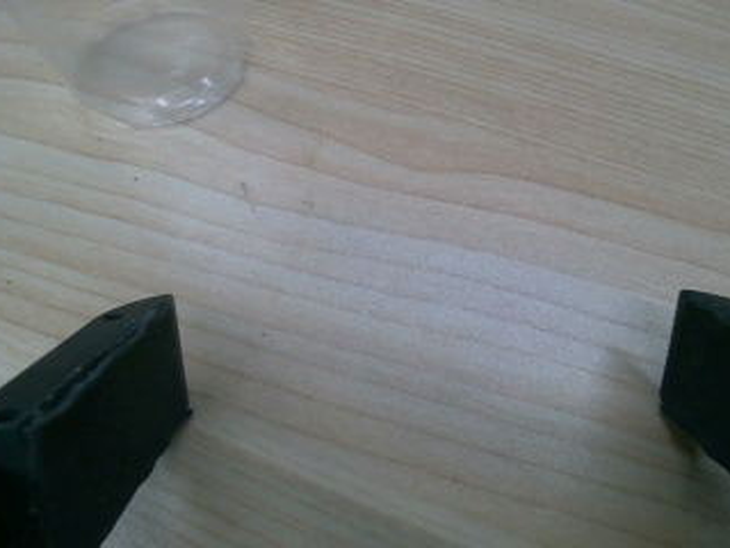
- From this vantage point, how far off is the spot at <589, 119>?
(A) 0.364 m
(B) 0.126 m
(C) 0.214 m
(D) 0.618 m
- B
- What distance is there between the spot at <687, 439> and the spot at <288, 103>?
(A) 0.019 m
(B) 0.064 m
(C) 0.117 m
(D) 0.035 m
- C
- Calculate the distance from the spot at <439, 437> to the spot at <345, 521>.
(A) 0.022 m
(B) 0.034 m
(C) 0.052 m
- A
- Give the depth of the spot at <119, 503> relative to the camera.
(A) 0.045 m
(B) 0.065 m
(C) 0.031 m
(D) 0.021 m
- B
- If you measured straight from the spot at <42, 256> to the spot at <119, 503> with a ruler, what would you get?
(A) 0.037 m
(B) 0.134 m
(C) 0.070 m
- C
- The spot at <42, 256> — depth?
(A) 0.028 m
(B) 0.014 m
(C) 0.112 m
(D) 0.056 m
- C
